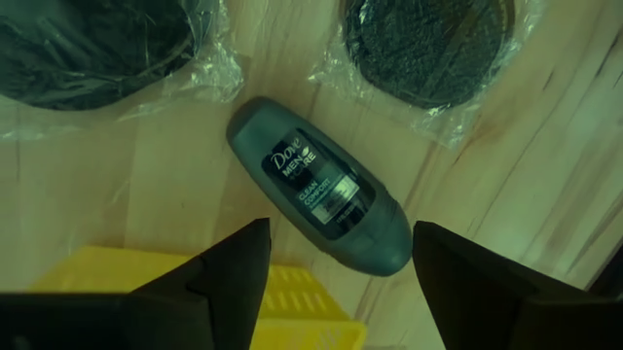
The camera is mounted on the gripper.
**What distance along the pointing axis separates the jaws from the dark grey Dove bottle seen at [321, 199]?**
around 4 centimeters

